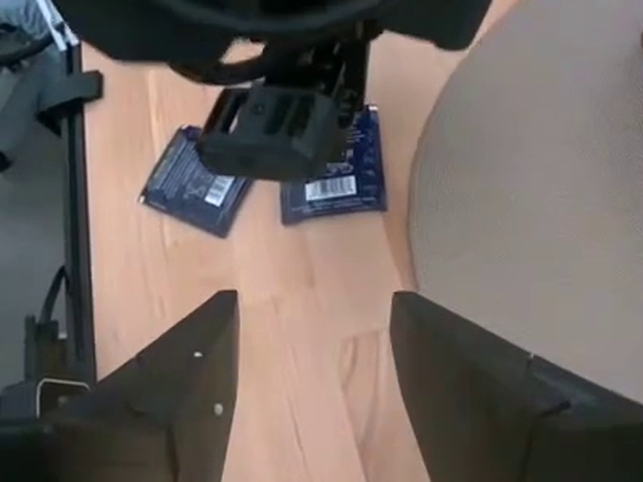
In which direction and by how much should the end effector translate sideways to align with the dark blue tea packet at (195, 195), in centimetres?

left: 6.1 cm

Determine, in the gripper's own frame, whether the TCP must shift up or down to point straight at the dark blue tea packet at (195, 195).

down

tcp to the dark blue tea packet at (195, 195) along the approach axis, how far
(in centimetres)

23.8 cm

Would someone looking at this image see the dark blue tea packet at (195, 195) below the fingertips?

no

